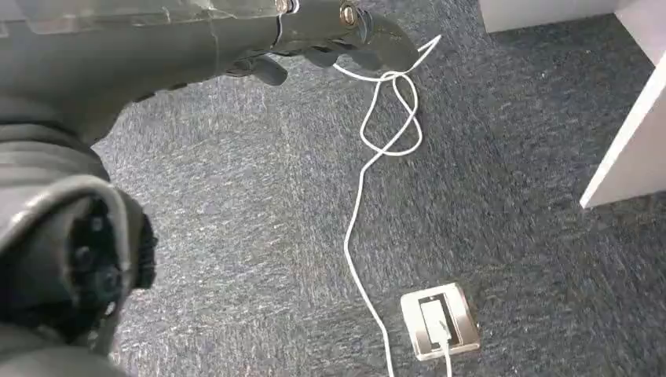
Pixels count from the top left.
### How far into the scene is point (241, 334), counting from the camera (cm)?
64.5 cm

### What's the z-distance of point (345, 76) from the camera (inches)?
32.1 in

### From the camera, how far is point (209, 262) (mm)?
716 mm

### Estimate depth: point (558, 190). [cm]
60.5 cm

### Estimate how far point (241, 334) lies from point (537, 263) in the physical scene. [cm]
55.2 cm

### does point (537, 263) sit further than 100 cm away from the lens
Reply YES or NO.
NO

